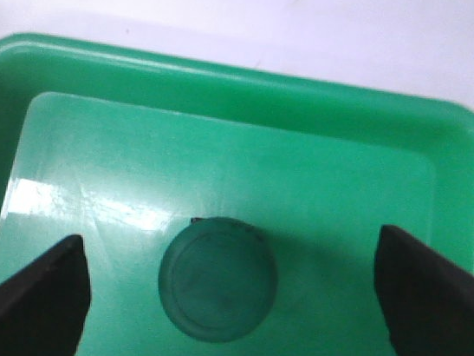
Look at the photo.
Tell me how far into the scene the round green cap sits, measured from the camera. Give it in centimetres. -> 14.1 cm
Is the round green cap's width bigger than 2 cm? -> Yes
